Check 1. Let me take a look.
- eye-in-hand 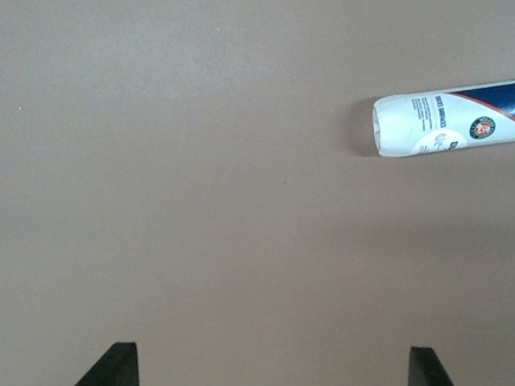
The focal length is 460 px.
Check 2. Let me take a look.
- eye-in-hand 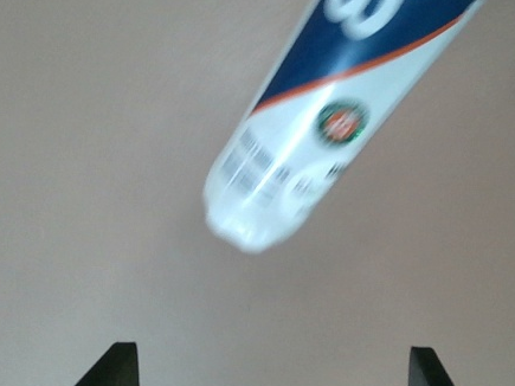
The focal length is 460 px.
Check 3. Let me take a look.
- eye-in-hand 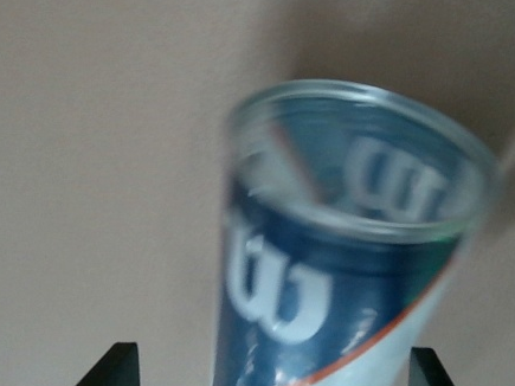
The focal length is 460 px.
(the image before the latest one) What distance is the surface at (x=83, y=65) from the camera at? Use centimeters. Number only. 35.4
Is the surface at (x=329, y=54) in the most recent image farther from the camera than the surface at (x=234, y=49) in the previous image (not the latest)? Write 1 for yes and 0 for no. 0
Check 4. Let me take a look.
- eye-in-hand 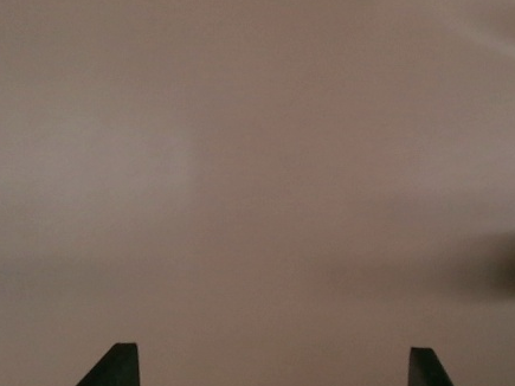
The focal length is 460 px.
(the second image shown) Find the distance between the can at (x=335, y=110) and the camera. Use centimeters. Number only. 24.4
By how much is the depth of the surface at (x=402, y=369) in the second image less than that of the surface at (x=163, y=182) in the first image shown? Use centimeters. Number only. 20.7
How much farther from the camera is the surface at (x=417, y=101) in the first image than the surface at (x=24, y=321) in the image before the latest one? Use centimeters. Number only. 19.9
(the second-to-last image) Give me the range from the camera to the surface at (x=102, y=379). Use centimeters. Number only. 12.9
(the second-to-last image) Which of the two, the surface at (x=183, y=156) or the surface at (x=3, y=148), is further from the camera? surface at (x=3, y=148)
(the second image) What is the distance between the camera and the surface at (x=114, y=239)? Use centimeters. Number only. 44.4
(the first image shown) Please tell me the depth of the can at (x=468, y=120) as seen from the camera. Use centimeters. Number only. 50.8
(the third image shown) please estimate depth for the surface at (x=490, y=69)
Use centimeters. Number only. 13.3
